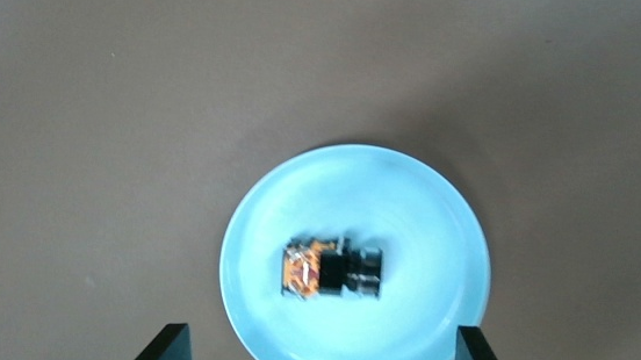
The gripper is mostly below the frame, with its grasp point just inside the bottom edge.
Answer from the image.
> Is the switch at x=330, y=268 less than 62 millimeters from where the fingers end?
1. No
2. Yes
1
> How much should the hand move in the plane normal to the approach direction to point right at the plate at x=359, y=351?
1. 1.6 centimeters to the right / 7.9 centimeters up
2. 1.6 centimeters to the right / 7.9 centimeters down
2
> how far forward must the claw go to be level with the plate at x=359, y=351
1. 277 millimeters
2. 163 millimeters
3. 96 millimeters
2
